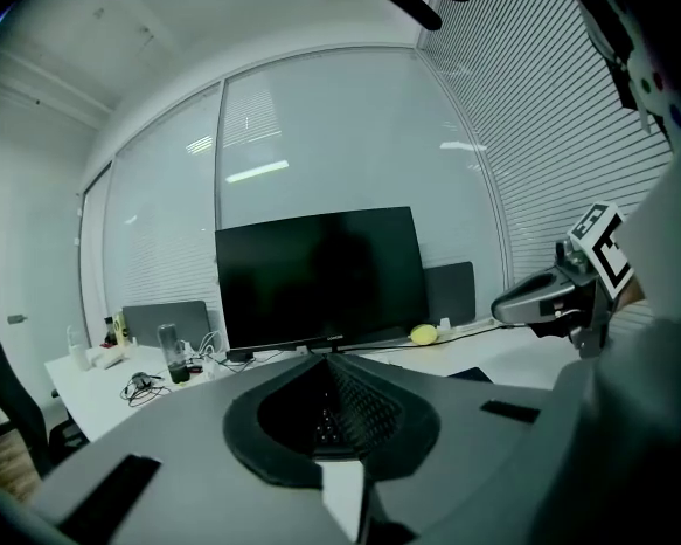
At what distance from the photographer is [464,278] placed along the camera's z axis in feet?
2.024

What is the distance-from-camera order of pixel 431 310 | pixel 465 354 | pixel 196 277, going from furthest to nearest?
pixel 196 277 → pixel 431 310 → pixel 465 354

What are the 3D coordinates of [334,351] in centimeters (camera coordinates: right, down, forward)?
(-1.7, 26.3, 55.9)

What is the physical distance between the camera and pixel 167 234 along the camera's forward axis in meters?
0.691

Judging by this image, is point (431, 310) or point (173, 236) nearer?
point (431, 310)

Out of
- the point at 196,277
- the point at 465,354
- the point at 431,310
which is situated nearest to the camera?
the point at 465,354

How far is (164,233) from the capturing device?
69.1 centimetres

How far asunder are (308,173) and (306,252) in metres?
0.405

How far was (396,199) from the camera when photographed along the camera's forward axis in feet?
2.192

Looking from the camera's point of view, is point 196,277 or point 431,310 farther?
point 196,277

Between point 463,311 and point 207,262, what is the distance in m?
1.118

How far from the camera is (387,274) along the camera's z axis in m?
0.523

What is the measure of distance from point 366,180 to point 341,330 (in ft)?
1.896

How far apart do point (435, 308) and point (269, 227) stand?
0.636m

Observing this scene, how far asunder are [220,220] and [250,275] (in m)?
0.449

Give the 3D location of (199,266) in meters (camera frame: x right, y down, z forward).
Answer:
(-0.668, -0.026, 0.687)

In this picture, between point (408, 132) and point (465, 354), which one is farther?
point (408, 132)

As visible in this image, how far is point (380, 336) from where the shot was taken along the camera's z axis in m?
0.621

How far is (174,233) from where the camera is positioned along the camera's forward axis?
2.261ft

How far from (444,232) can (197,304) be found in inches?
43.98

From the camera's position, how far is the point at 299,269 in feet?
1.567

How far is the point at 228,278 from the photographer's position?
439mm

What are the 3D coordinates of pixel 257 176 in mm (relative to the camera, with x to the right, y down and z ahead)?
(-367, -434, 674)
